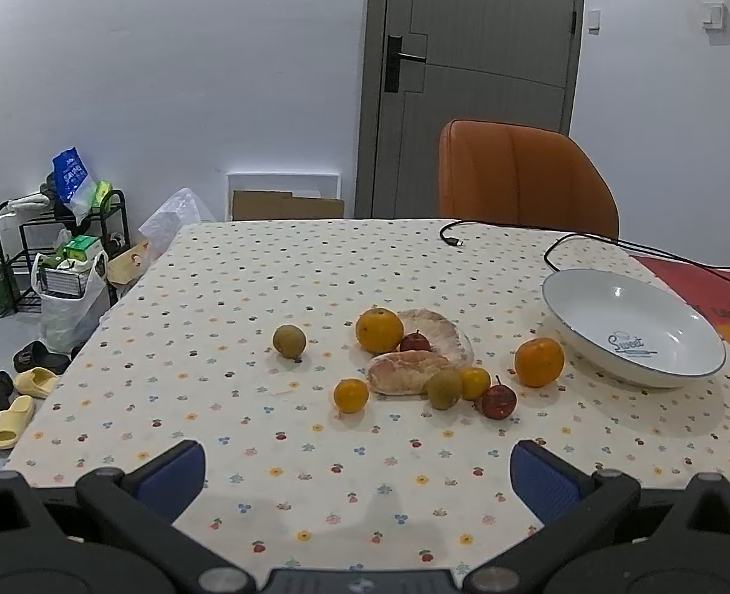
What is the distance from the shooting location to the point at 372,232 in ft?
2.145

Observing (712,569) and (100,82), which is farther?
(100,82)

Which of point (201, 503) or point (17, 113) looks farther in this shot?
point (17, 113)

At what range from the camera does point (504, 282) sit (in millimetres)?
528

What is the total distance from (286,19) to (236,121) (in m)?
0.454

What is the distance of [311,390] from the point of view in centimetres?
33.8

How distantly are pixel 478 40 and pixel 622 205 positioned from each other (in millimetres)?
848

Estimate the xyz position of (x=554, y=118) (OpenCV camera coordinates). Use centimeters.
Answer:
(80.9, -77.6, 177.0)

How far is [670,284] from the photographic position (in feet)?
1.945

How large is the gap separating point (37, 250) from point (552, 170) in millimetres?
2114

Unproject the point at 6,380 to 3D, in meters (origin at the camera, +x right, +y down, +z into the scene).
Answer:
(-1.274, 0.266, 1.266)

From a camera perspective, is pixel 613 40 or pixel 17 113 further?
pixel 17 113

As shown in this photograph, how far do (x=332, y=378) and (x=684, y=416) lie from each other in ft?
1.011

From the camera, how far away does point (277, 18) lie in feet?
5.027

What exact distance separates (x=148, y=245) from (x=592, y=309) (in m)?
1.717

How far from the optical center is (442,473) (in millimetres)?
271

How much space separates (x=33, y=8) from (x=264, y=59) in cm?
113.0

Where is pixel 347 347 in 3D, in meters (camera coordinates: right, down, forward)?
(-0.015, 0.043, 0.393)

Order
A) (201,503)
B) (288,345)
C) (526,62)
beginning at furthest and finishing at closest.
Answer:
(526,62) → (288,345) → (201,503)

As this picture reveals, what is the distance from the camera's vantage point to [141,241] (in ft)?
6.095

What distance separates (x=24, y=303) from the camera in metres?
1.745

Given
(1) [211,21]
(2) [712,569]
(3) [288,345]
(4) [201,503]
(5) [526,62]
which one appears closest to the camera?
(2) [712,569]

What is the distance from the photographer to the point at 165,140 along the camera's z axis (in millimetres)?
1700
